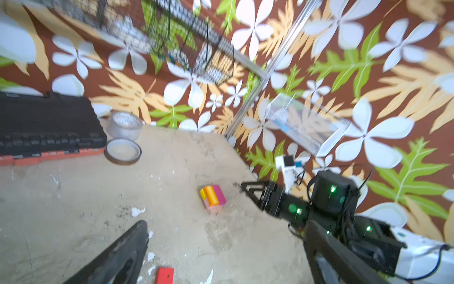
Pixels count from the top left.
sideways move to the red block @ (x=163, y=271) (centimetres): left 11.9
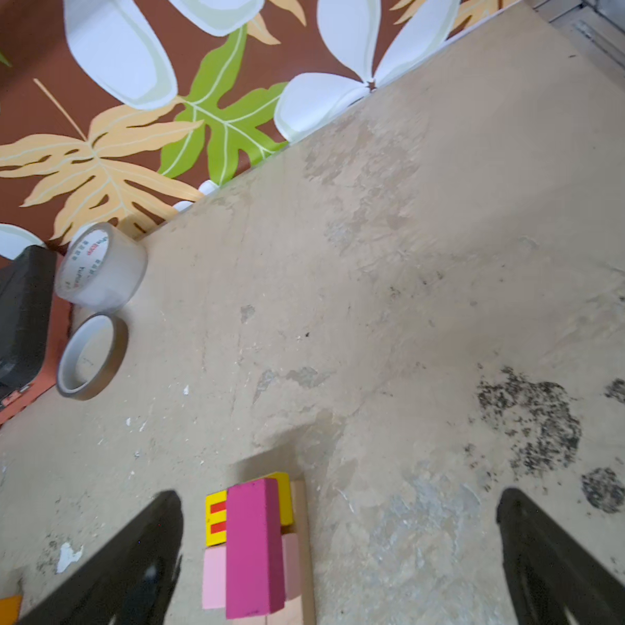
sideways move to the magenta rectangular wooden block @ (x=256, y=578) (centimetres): left 4.1
